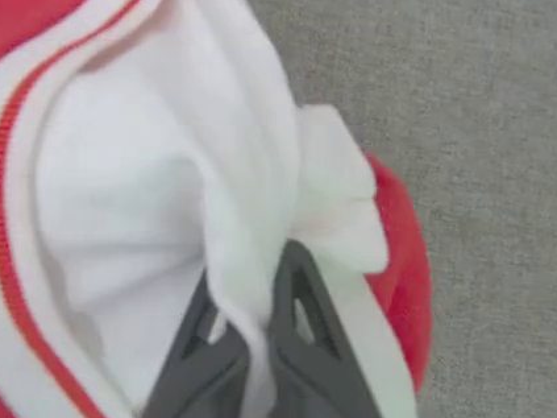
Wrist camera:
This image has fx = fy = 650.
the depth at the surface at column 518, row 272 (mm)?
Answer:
211 mm
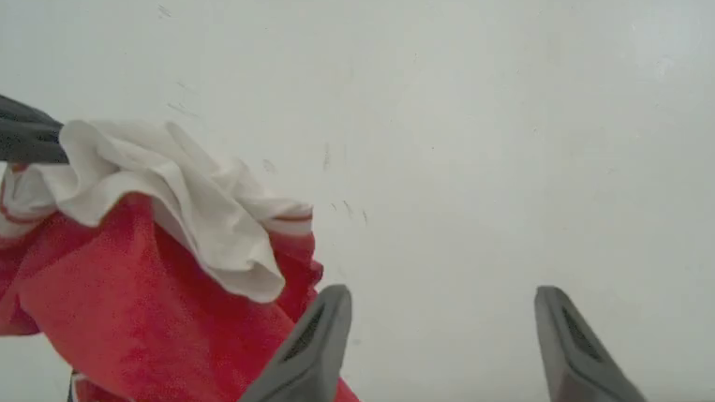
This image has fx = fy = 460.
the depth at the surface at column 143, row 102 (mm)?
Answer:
539 mm
